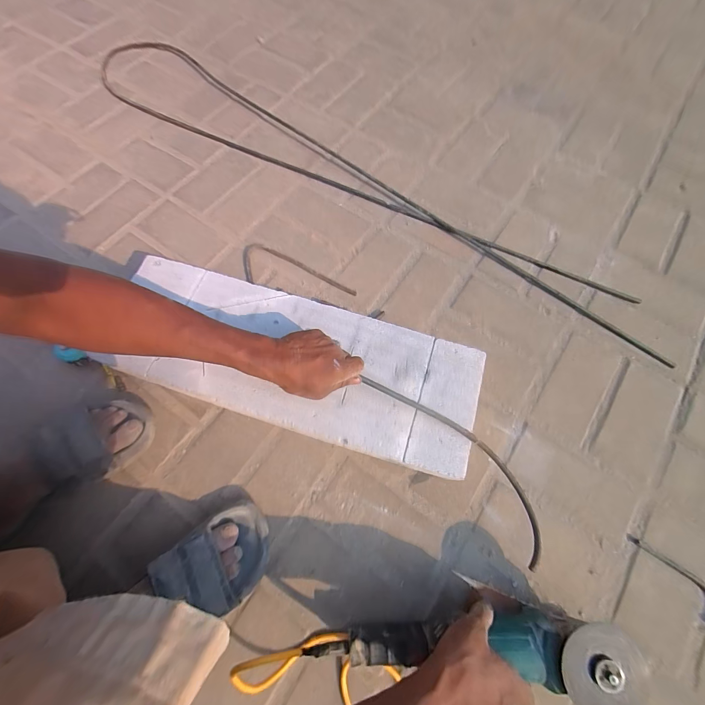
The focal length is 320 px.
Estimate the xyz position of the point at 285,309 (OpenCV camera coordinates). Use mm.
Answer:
(-110, -70, 519)

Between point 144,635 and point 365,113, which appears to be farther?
point 365,113

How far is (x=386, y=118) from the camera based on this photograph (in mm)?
790

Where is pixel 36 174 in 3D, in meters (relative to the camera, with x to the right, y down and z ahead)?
(-0.694, -0.391, 0.695)

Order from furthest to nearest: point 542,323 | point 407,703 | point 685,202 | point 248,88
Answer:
point 248,88, point 685,202, point 542,323, point 407,703

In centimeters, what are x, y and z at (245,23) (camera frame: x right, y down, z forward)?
(-30.8, -94.8, 91.3)

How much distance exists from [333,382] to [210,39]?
1.14 metres

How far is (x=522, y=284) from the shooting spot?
611mm

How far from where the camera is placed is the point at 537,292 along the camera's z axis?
603 millimetres

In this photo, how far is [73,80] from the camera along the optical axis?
0.81 metres

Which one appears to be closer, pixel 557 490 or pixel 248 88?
pixel 557 490

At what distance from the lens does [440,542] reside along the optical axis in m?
0.47

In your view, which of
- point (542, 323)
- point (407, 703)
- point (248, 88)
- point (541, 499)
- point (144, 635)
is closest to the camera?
point (144, 635)

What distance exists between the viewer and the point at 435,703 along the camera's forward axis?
30.1 cm

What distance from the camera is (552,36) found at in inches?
31.05

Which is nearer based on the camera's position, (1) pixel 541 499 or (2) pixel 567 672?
(2) pixel 567 672

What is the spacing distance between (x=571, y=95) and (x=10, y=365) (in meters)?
1.29

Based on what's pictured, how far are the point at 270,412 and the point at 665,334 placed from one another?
69.4cm

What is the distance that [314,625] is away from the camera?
430 mm

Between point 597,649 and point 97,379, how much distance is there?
2.611 feet

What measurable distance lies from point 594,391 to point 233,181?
2.737 ft

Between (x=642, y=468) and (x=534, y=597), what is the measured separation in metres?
0.26

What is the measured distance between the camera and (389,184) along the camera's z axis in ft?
2.34
